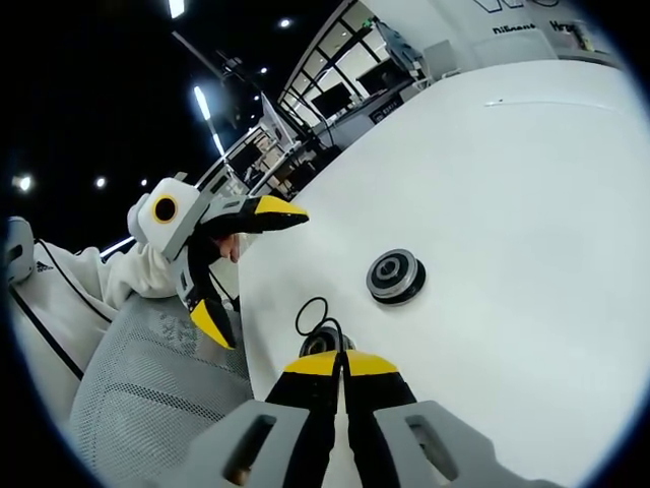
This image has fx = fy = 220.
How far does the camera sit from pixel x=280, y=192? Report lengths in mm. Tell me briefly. Roughly 3665 millimeters from the viewpoint.
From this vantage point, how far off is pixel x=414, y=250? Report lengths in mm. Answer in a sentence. Its depth is about 175 millimeters.
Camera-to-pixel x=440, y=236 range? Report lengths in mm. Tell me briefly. Roughly 165 millimeters from the viewpoint.
